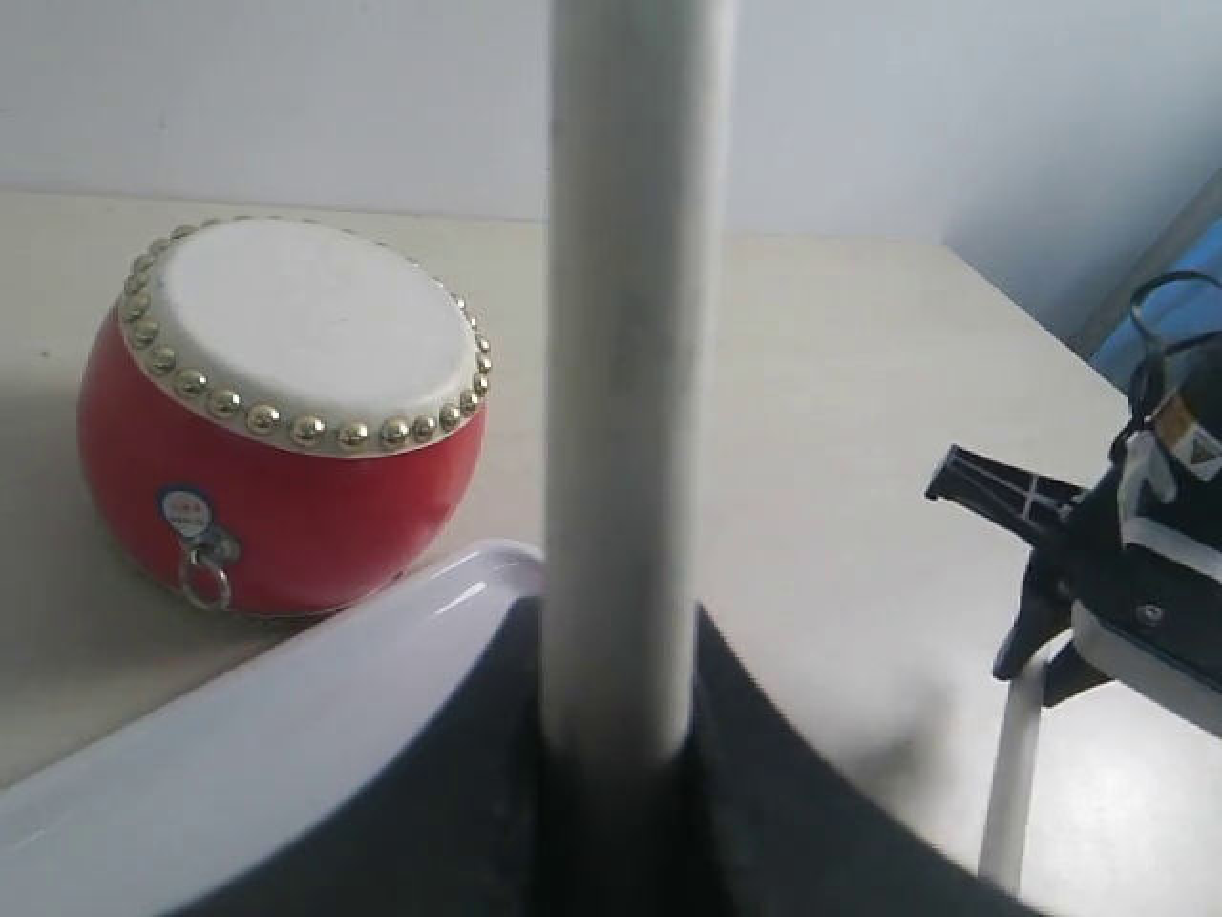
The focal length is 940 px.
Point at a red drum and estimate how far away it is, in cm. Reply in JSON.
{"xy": [281, 411], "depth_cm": 30.3}
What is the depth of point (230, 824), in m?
0.303
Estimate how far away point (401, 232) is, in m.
0.641
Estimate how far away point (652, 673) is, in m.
0.076
